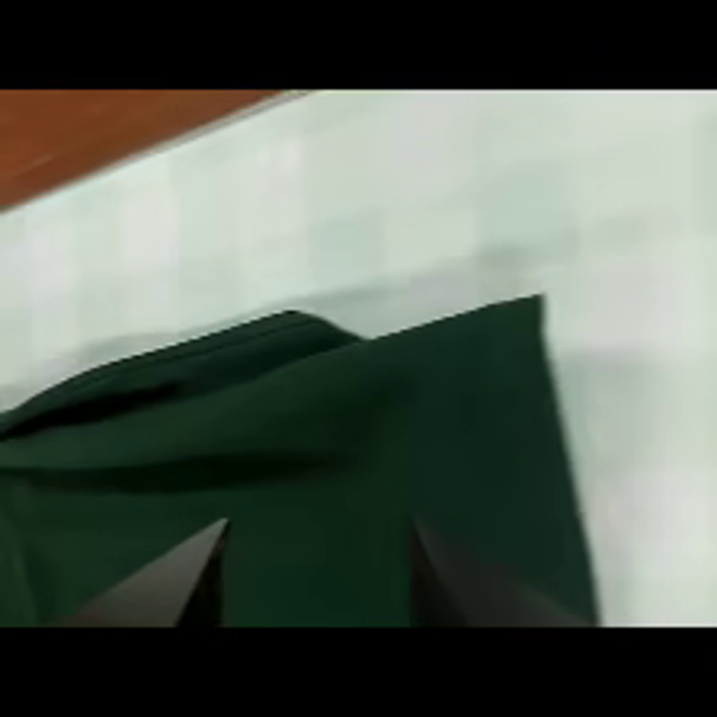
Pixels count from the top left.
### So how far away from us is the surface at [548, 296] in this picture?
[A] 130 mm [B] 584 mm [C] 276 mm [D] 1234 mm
C

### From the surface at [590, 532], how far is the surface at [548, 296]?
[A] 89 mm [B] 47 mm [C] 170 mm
A

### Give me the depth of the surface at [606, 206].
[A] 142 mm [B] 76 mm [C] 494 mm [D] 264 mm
D

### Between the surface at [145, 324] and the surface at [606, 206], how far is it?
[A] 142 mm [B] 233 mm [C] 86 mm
B

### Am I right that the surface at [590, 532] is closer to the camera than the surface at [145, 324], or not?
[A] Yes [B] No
A

